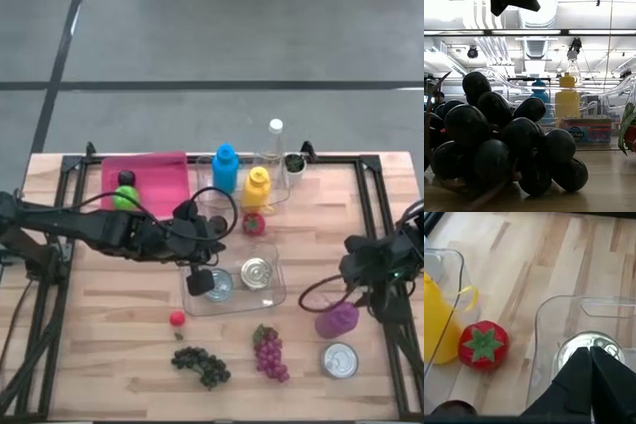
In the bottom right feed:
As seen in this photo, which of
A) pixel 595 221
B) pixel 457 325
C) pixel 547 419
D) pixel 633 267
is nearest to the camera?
pixel 547 419

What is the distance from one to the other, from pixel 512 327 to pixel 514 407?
0.12 meters

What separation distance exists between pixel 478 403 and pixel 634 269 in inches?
12.62

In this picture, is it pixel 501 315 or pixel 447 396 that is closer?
pixel 447 396

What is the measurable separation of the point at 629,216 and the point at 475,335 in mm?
378

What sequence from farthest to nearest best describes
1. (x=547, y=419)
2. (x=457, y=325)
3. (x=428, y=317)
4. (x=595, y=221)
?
(x=595, y=221), (x=457, y=325), (x=428, y=317), (x=547, y=419)

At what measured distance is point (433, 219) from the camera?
1.920 ft

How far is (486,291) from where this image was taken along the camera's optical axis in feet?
1.56

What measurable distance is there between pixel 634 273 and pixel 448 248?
0.35 meters

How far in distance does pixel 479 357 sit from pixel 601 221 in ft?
1.18

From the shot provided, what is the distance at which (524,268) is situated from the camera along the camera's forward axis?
489 millimetres

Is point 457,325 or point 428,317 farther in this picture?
point 457,325

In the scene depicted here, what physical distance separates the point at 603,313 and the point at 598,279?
6.8 cm

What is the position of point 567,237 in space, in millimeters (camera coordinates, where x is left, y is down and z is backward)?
(-72, -152, -514)

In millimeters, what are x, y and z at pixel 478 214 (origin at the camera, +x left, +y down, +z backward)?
(106, -217, -590)

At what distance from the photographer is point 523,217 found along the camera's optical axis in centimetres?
56.5

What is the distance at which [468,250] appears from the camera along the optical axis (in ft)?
1.76

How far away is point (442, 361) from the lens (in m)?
0.40

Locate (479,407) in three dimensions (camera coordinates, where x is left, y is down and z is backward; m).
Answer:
(0.064, 0.116, -0.371)

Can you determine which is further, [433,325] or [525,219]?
[525,219]

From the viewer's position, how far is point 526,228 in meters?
0.55

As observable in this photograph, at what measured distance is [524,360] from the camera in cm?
39.6

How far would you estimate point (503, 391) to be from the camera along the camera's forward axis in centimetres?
37.8
